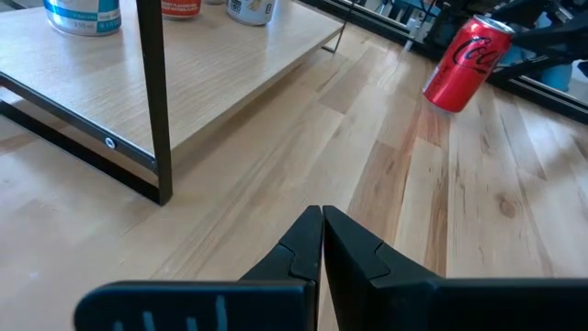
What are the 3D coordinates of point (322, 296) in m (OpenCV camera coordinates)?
(0.016, 0.080, 0.186)

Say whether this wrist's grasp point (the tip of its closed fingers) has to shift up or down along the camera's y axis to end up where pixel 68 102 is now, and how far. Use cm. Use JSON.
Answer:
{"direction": "up", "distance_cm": 6.0}

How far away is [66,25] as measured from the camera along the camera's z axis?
232mm

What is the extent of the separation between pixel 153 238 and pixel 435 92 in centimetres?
39.4

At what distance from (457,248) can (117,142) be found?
0.872 ft

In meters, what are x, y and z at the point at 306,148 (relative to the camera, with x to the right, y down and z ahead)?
(0.010, -0.019, 0.288)

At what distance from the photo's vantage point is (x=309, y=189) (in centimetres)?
25.0

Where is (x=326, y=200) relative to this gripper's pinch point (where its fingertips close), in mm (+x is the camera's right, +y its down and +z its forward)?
(15, 8, 136)

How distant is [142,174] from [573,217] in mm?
442

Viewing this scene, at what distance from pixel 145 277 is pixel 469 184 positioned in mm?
319

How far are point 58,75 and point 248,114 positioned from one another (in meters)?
0.15

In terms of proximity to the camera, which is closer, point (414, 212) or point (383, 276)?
point (383, 276)

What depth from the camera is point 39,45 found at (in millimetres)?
214

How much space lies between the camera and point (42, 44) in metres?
0.22

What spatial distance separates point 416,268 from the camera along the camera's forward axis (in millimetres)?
62

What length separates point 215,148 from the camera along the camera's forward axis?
25.4 cm

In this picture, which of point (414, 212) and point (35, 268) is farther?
point (414, 212)

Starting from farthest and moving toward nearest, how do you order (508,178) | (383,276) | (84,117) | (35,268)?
(508,178), (84,117), (35,268), (383,276)

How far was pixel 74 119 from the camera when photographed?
18.0 centimetres

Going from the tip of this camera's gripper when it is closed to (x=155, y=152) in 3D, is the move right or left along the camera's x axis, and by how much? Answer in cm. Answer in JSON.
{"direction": "left", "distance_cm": 8.7}

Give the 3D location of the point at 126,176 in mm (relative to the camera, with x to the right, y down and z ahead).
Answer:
(-119, 5, 207)

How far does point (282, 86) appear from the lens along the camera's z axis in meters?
0.36

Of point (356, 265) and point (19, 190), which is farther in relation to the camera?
point (19, 190)

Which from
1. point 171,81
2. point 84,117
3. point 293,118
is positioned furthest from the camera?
point 293,118

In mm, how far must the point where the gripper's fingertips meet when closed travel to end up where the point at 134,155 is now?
129

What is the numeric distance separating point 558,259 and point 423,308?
1.088 feet

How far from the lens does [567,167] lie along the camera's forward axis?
1.382 feet
